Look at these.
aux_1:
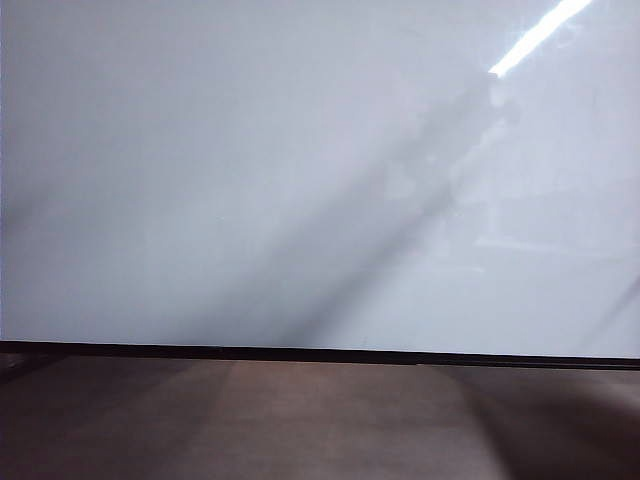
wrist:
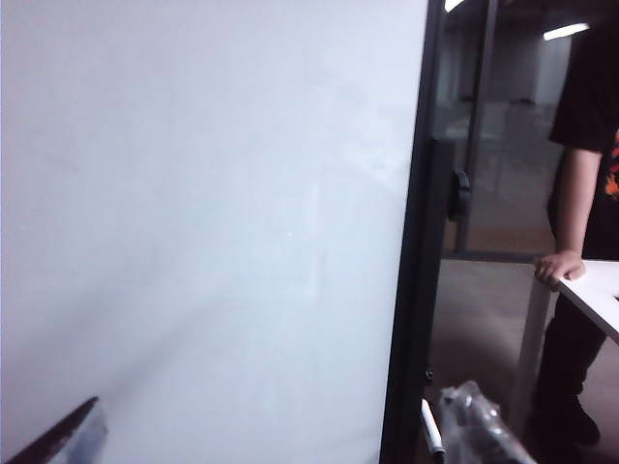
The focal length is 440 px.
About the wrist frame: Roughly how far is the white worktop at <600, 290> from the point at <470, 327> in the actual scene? about 1333 millimeters
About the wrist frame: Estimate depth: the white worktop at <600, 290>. about 1068 millimeters
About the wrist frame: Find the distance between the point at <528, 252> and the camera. about 3246 millimeters
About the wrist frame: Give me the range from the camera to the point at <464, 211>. about 413 millimeters
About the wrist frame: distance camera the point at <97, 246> about 429 millimeters
